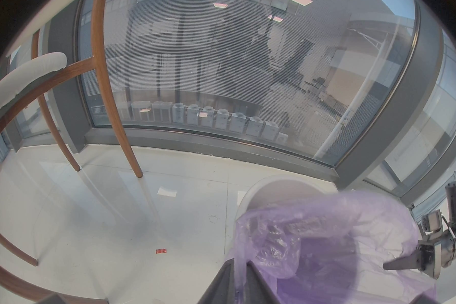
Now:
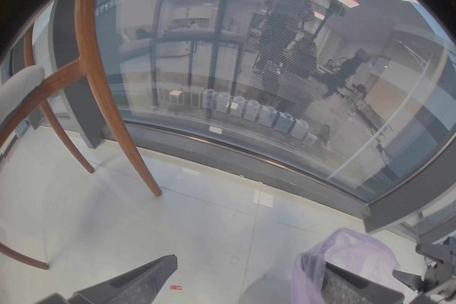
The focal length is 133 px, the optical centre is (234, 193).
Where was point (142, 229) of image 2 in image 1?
[127, 206]
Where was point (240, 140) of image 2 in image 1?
[206, 126]
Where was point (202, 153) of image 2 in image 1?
[175, 140]
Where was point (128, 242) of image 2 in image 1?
[114, 219]
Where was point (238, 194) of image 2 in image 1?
[209, 168]
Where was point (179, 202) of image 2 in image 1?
[159, 180]
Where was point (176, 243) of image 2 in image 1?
[158, 211]
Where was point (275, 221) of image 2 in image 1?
[246, 185]
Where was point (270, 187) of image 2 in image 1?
[238, 161]
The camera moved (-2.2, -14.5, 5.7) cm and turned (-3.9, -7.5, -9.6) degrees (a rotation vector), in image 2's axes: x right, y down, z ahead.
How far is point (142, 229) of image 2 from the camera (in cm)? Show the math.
Same point in image 1: (127, 206)
Lens distortion: too large to triangulate
Estimated depth ≈ 33.6 cm
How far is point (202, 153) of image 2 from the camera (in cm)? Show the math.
Same point in image 1: (175, 140)
Lens distortion: too large to triangulate
Estimated depth ≈ 44.7 cm
